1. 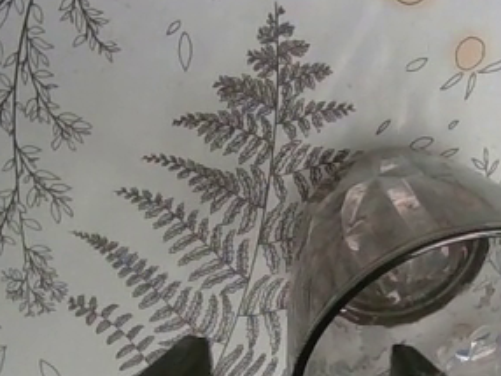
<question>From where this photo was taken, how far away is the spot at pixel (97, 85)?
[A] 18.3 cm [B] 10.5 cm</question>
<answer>A</answer>
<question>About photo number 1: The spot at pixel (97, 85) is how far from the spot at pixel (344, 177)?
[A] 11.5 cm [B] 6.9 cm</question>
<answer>B</answer>
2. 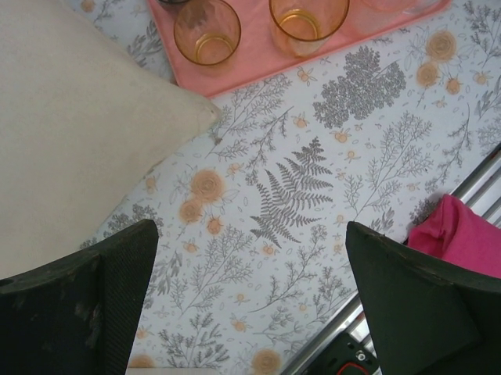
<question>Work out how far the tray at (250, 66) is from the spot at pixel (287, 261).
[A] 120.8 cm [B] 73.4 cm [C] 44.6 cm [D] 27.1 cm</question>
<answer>D</answer>
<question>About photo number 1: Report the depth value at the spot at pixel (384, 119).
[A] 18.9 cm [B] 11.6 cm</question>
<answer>A</answer>
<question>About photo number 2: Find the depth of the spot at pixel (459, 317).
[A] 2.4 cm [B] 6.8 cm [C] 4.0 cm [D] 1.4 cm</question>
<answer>B</answer>
